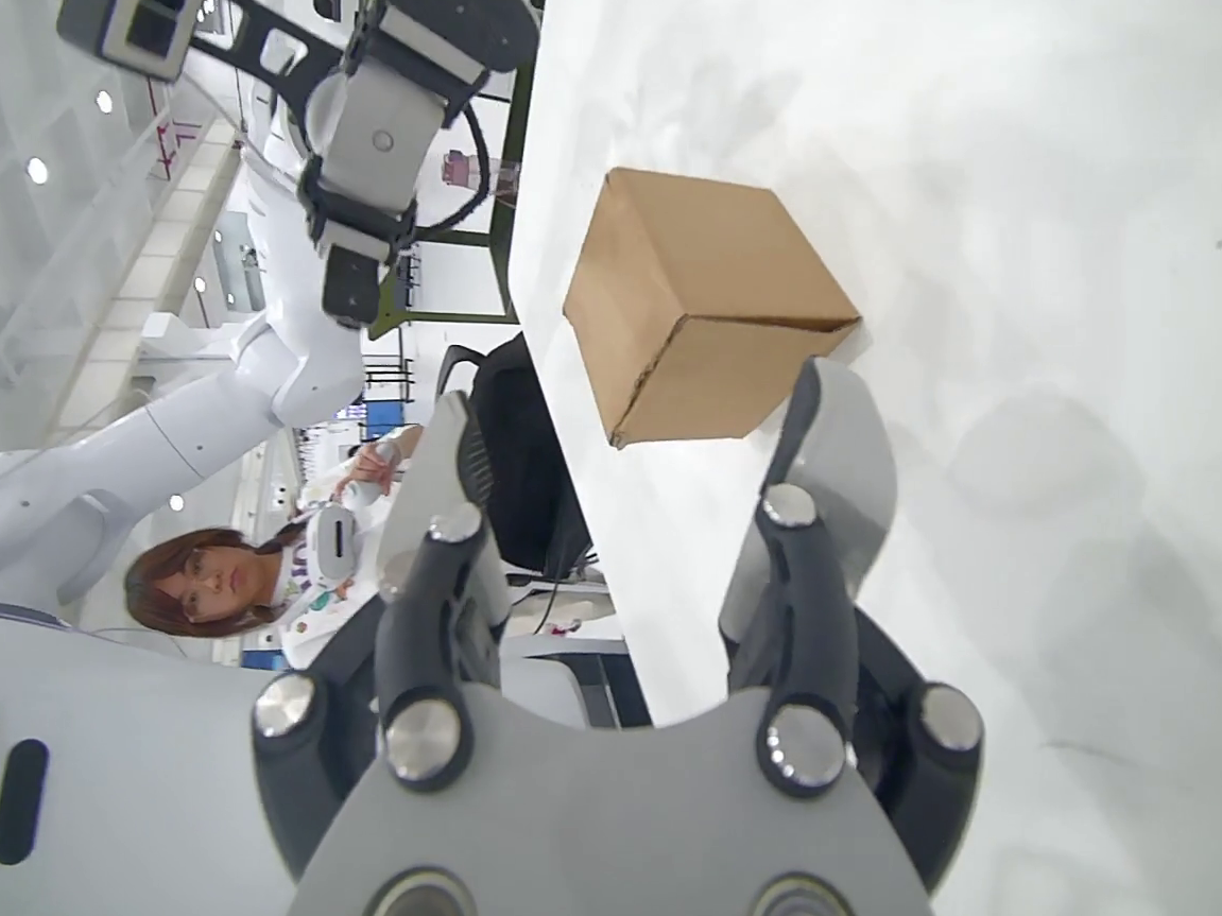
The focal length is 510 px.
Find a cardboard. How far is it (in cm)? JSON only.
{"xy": [700, 301], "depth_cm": 16.5}
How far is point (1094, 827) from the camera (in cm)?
12.5
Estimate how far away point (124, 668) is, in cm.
33.5
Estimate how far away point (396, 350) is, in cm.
534.6
